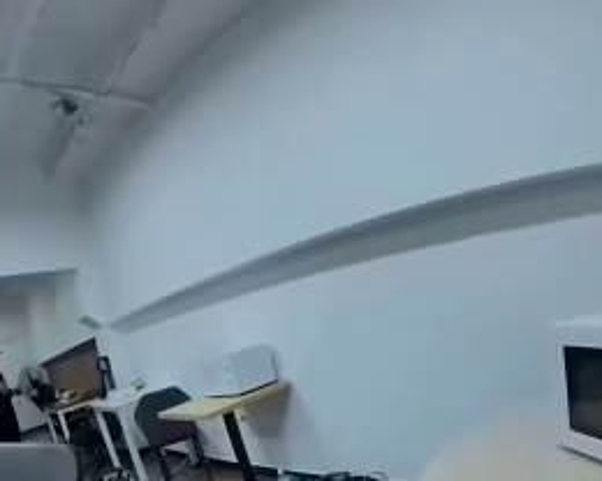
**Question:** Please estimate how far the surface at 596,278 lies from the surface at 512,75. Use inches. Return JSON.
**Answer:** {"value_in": 34.7}

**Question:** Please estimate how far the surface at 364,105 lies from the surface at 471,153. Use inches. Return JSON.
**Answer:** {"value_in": 23.3}

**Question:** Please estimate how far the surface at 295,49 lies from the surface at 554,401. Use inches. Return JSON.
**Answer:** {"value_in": 84.4}

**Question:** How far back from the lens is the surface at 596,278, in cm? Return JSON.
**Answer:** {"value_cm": 104.3}

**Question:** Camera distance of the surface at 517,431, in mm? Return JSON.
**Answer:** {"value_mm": 587}

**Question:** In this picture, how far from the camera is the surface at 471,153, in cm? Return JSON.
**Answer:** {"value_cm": 131.7}

